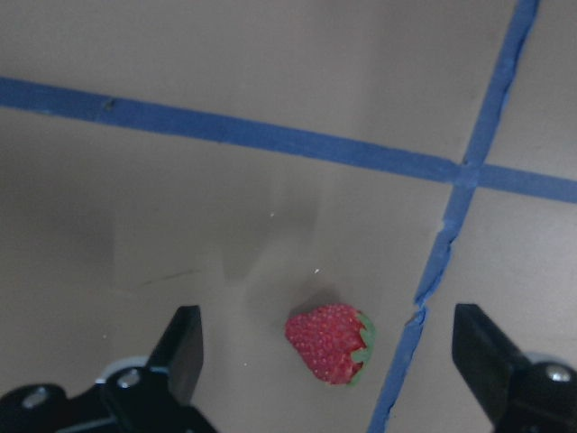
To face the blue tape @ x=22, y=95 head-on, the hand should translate 10.1 cm to the left and 8.1 cm up.
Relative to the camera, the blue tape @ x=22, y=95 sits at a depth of 13.8 cm.
